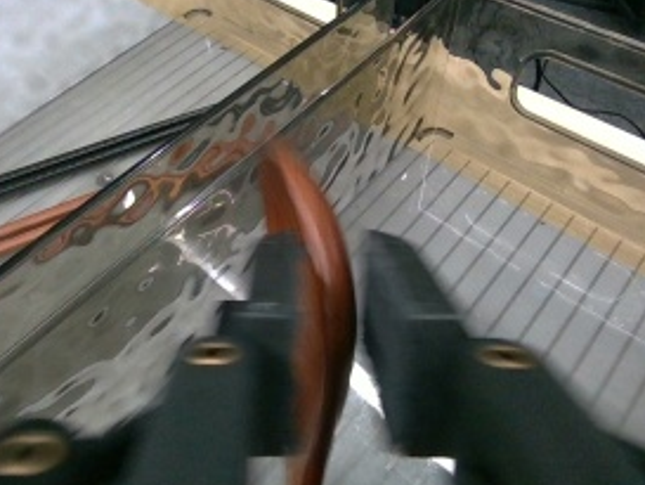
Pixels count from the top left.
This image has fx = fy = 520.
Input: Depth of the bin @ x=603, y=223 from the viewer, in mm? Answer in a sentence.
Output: The distance between the lens and the bin @ x=603, y=223 is 224 mm.
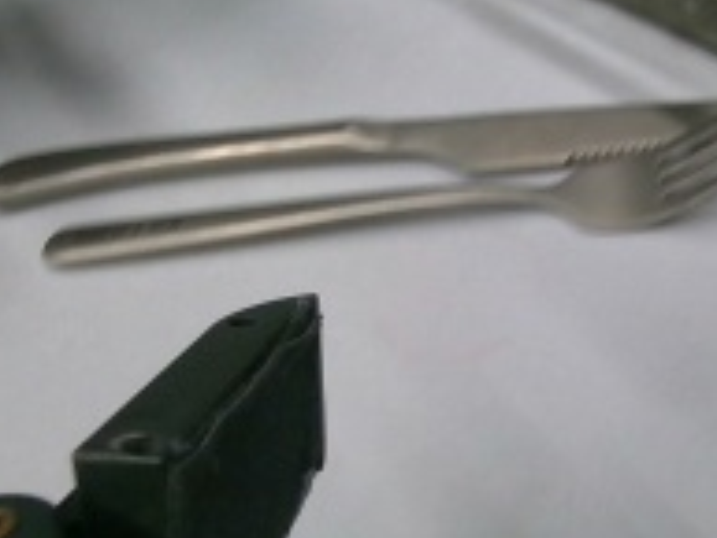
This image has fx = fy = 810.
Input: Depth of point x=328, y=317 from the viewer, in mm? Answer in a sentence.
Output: The distance between the lens and point x=328, y=317 is 185 mm.
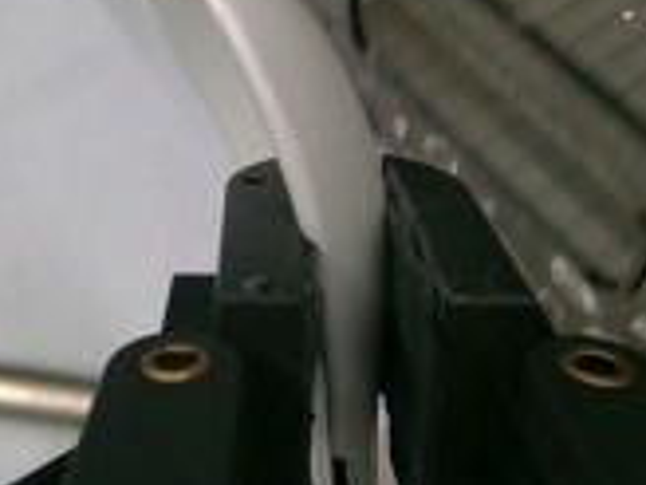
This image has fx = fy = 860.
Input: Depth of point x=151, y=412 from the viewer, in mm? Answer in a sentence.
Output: The distance between the lens and point x=151, y=412 is 63 mm.
